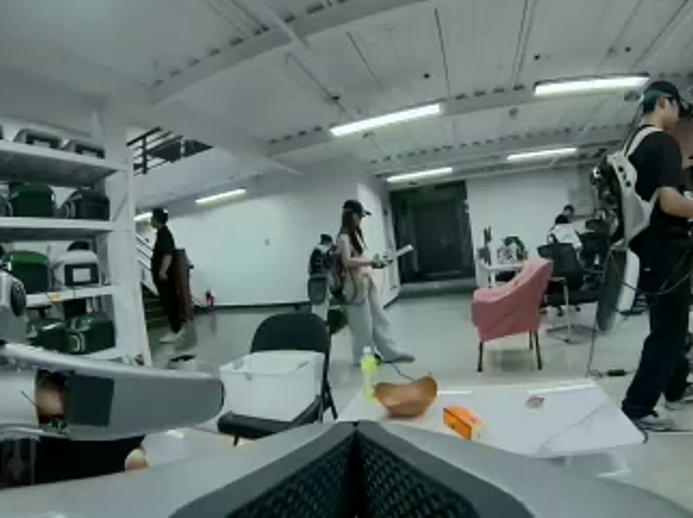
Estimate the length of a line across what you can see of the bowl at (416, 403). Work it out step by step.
Actual size ≈ 21.2 cm
Opposite edges: (380, 402), (436, 395)
Apparent size = √((436 − 380)² + (402 − 395)²) = 56 px
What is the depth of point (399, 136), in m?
4.816
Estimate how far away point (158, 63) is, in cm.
230.1
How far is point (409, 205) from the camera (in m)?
5.618
